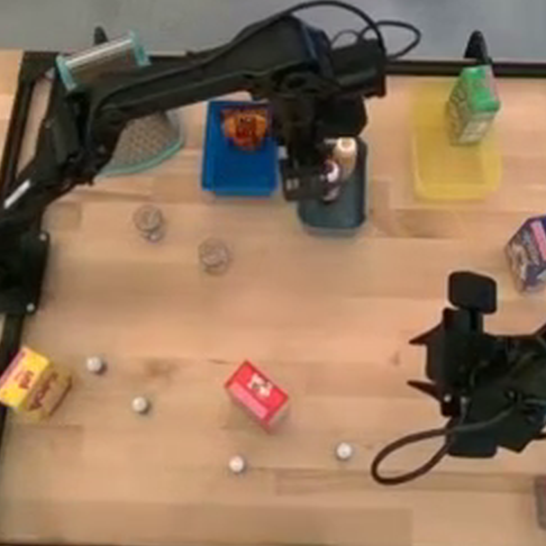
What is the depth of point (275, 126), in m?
0.829
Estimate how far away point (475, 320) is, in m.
0.760
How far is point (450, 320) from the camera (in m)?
0.764
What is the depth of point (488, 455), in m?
0.724
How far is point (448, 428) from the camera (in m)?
0.721
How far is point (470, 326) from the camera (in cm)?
76.2
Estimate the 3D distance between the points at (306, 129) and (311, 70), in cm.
12.2
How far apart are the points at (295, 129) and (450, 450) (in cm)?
38.2
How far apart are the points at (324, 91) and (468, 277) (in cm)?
24.8
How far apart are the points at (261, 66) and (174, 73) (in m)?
0.089
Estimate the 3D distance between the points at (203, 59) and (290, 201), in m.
0.215
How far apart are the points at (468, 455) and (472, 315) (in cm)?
14.1
